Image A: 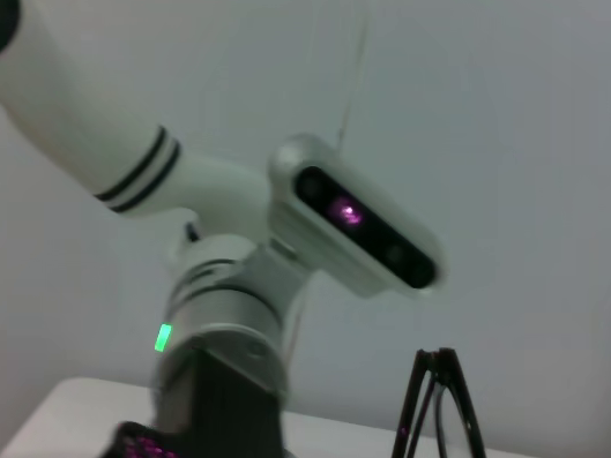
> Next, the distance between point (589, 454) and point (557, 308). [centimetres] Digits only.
18.1
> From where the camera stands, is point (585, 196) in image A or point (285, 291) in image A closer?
point (285, 291) in image A
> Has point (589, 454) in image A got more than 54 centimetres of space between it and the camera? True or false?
True
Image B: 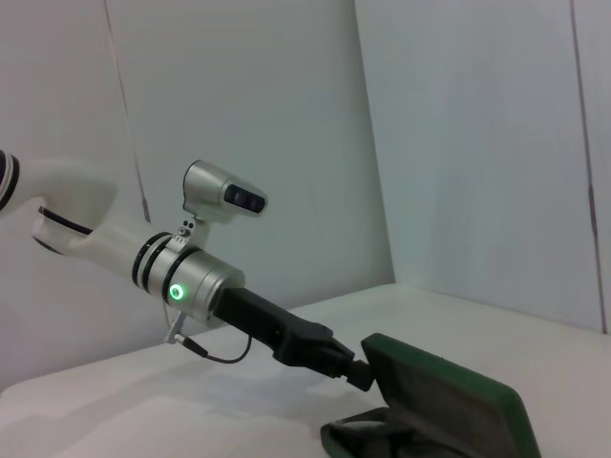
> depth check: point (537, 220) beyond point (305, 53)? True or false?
False
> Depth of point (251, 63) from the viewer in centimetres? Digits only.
84.7
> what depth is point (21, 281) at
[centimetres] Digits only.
73.8
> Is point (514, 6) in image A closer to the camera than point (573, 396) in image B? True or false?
False
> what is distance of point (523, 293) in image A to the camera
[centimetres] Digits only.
74.1
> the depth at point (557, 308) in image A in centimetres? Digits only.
74.9
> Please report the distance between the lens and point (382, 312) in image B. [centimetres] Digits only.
80.9
